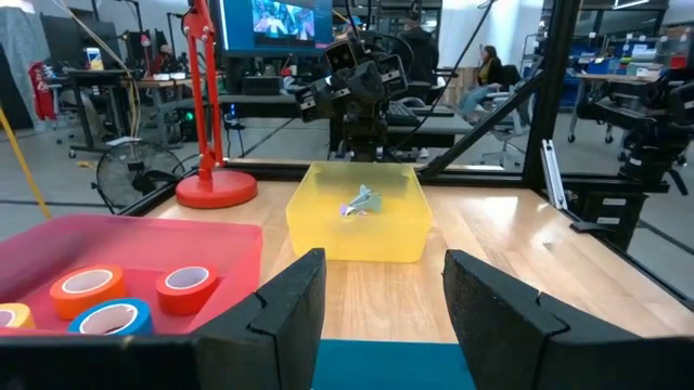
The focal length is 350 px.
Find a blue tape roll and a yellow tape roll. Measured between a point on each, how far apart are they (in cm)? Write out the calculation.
Blue tape roll: at (119, 317), depth ~ 31.9 cm
Yellow tape roll: at (17, 312), depth ~ 31.1 cm
Difference in the image plane ~ 8.6 cm
Depth difference = 31.9 - 31.1 = 0.8 cm
Distance = sqrt(difference in the image plane**2 + depth difference**2) = sqrt(8.6**2 + 0.8**2) = 8.6 cm
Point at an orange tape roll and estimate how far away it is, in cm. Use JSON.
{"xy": [90, 286], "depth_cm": 36.2}
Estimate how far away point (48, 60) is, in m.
4.21
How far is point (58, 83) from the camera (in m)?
4.21
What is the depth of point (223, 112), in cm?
114.9
